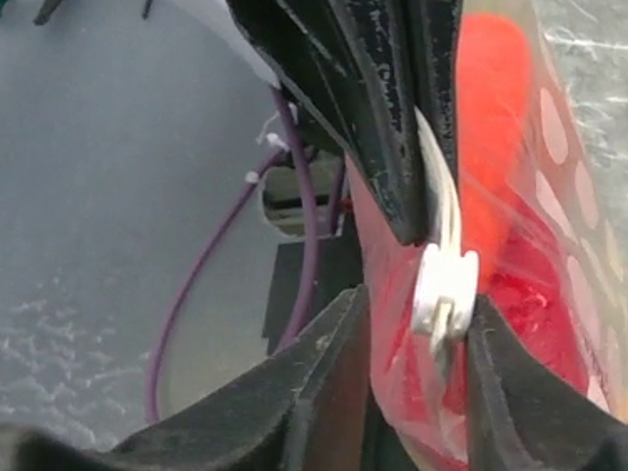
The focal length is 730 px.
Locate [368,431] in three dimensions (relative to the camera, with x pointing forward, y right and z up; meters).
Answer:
(0.396, 0.031, -0.106)

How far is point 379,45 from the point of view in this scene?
147 mm

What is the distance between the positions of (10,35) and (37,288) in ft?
1.061

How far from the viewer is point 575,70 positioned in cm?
46.3

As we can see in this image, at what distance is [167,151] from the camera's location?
0.579 m

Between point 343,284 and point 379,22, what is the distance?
312 mm

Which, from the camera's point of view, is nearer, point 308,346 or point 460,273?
point 308,346

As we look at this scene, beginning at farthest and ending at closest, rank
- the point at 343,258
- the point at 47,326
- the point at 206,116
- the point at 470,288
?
the point at 206,116 → the point at 47,326 → the point at 343,258 → the point at 470,288

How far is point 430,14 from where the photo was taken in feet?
0.481

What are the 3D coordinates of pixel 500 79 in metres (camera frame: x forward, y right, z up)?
(0.203, 0.054, 0.045)

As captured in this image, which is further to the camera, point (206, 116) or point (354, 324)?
point (206, 116)

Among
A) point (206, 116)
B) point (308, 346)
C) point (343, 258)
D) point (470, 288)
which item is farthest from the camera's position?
point (206, 116)

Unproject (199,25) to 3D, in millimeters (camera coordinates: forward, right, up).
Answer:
(647, -96, 181)

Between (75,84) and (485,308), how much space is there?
2.004 feet

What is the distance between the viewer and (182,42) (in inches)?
25.39

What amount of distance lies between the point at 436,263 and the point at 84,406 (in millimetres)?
389

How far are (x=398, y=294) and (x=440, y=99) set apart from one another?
0.050 m

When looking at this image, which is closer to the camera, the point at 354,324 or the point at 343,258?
the point at 354,324

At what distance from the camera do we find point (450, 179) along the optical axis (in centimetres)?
15.6

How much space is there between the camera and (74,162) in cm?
62.0

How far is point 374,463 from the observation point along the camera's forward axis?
38.6cm

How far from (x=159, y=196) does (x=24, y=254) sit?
0.114 m

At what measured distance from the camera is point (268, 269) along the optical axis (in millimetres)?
478
